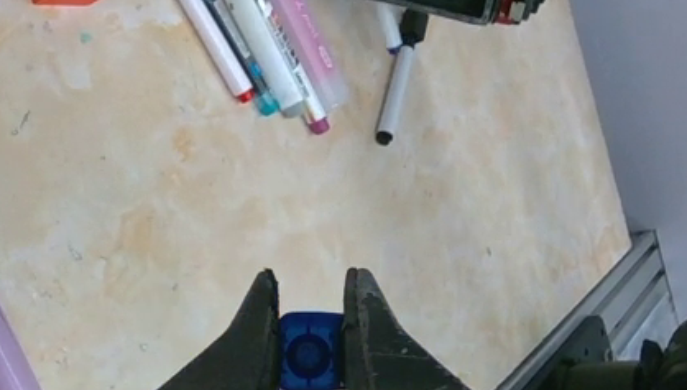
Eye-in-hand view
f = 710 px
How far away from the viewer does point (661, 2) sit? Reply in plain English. As far as I can tell, point (661, 2) is 71.5 centimetres from the camera.
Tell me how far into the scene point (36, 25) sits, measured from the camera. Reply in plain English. Point (36, 25) lies at roughly 26.6 centimetres from the camera.
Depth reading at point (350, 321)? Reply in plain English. The camera is separated from point (350, 321) by 11.6 centimetres.
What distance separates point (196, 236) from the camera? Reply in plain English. Point (196, 236) has a depth from the camera of 30.9 centimetres.
